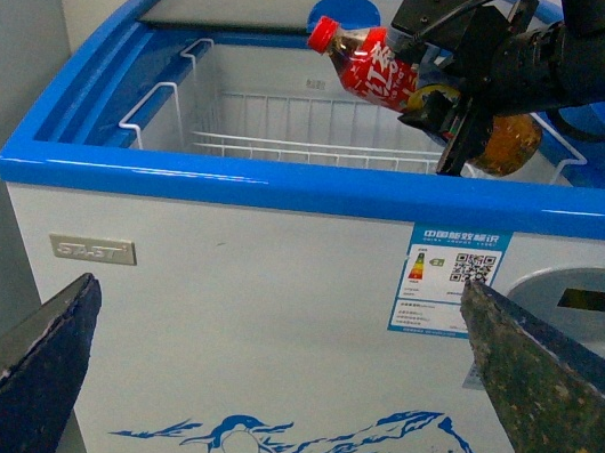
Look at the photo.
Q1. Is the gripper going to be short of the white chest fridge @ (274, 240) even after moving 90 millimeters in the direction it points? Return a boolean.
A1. true

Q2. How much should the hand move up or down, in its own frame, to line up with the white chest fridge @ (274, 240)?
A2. down: 125 millimeters

